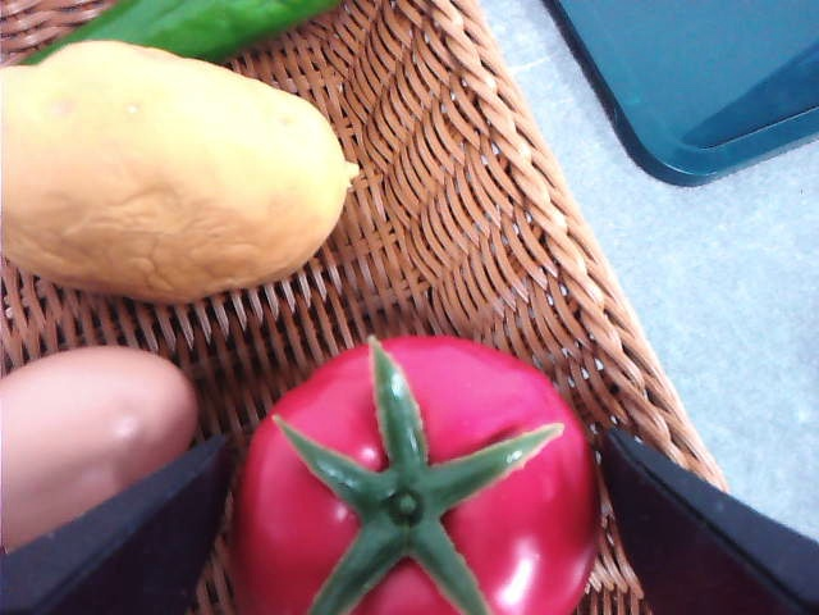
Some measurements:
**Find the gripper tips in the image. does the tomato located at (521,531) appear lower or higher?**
lower

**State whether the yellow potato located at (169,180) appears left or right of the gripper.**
left

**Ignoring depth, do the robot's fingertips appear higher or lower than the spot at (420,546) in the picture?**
higher

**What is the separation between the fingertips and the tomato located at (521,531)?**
26 millimeters

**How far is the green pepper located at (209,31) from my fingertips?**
137 millimeters

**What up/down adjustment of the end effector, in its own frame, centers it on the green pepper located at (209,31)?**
87 millimeters up

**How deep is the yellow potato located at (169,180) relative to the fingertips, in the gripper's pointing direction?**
32 millimeters

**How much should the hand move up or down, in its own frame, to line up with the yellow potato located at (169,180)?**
51 millimeters up

